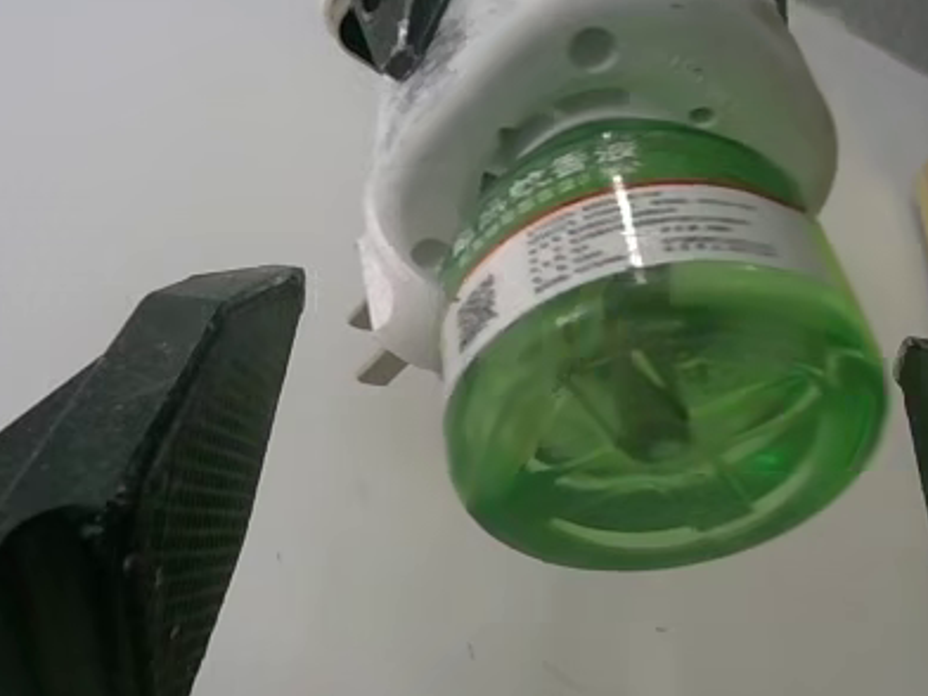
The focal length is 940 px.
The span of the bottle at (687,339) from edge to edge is 4.5 centimetres.
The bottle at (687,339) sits 9.3 centimetres from the camera.
